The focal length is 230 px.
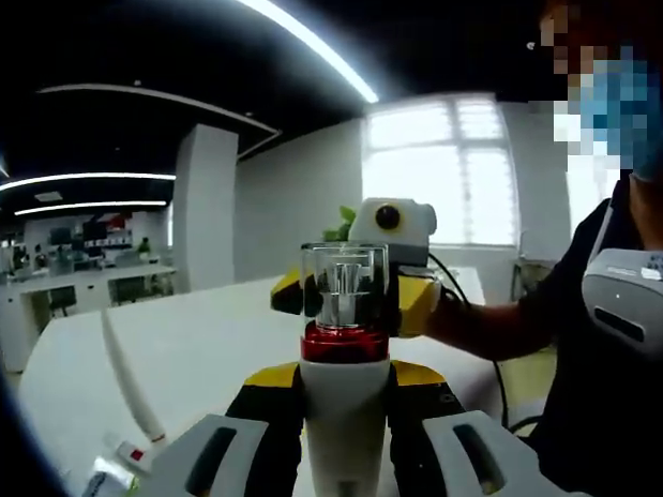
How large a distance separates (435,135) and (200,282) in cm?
327.2

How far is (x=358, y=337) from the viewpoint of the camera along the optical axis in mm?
81

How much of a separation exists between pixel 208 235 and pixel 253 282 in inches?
68.55

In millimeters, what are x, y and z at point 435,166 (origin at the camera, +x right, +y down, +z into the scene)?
(1130, -916, 2201)

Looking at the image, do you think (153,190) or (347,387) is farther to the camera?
(153,190)

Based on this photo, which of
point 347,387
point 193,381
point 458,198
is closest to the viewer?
point 347,387

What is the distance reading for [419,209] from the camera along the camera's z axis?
0.673 ft

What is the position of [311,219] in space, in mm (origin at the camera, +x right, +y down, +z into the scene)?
(-276, -399, 3061)

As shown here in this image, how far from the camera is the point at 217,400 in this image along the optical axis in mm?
258

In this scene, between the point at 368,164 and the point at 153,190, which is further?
the point at 153,190

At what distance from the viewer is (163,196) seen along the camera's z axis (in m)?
4.207

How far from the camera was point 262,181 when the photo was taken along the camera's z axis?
3.588 m

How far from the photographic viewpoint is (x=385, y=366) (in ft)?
0.269

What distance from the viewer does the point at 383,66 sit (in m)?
1.957

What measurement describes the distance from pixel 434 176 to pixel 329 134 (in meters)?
1.554

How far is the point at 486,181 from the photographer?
1.901 metres

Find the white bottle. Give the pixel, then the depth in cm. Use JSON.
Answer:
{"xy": [346, 439], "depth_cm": 7.4}

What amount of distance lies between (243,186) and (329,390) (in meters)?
4.321
